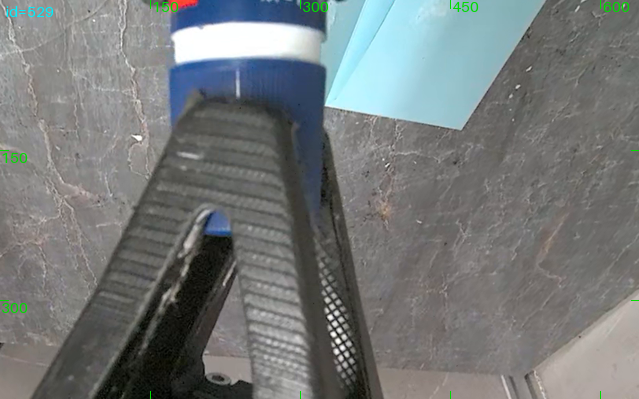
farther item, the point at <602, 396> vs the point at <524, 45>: the point at <602, 396>
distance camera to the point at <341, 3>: 340 millimeters
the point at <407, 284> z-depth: 564 millimeters
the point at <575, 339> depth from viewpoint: 733 millimeters
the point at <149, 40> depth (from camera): 333 millimeters
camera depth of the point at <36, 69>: 331 millimeters
